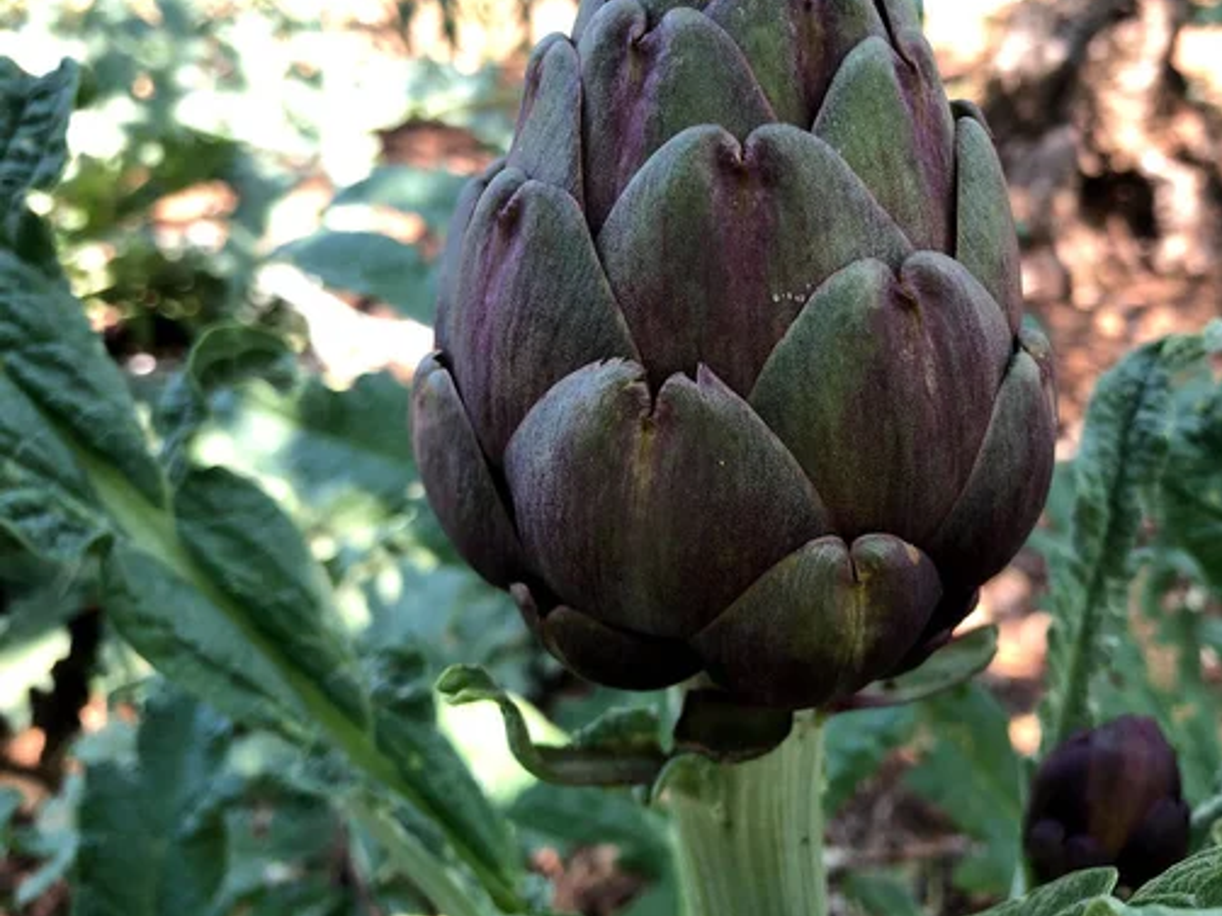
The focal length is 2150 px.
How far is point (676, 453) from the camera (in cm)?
30.1
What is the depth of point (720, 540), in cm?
30.2
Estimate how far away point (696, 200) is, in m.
0.30
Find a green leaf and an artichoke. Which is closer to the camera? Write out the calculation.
Green leaf: at (1111, 521), depth ~ 40.2 cm
Artichoke: at (739, 326), depth ~ 30.4 cm
Compare the depths: 30.4 < 40.2
Closer to the camera: artichoke
